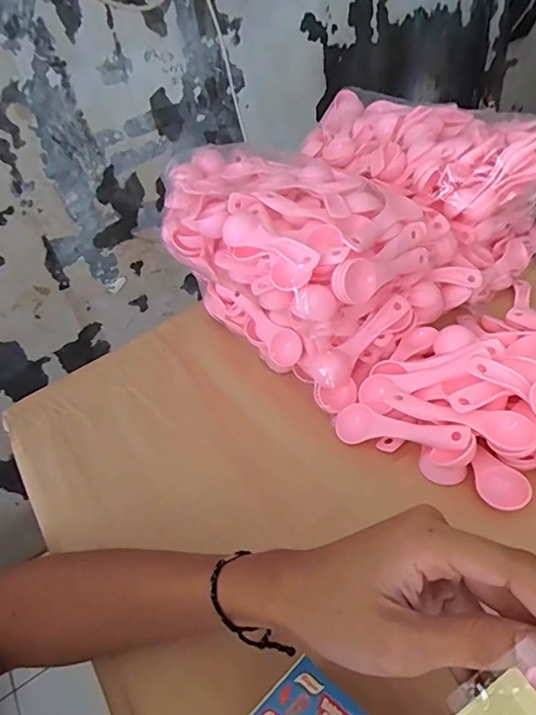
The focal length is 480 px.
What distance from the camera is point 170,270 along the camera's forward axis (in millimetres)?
1165

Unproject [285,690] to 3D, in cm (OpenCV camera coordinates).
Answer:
(1.0, 18.5, 26.9)

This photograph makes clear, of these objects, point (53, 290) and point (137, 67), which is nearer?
point (137, 67)

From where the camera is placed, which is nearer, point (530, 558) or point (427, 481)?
point (530, 558)

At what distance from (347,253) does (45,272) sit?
821mm

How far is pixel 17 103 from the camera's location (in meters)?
0.856

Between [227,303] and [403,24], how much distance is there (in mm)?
1062

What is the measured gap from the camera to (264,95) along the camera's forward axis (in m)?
1.070

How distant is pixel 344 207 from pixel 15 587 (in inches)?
15.31

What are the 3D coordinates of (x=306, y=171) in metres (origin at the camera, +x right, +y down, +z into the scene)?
(0.039, -0.188, 0.489)

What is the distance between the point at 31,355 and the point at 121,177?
443 millimetres

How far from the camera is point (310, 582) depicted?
0.235 metres

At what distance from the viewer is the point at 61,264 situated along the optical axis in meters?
1.025

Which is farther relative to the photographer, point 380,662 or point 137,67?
point 137,67

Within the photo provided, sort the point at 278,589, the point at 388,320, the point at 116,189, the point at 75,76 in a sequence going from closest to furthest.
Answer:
the point at 278,589, the point at 388,320, the point at 75,76, the point at 116,189

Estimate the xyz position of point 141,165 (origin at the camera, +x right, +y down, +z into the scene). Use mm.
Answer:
(-264, -402, 1011)

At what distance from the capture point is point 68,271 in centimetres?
103.8

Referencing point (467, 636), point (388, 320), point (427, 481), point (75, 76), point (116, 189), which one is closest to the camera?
point (467, 636)

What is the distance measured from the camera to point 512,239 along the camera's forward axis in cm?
55.0

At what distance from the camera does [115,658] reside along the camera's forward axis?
32.0 cm

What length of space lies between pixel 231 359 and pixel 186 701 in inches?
11.77

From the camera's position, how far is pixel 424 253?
17.38 inches

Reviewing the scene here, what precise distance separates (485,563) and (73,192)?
988mm
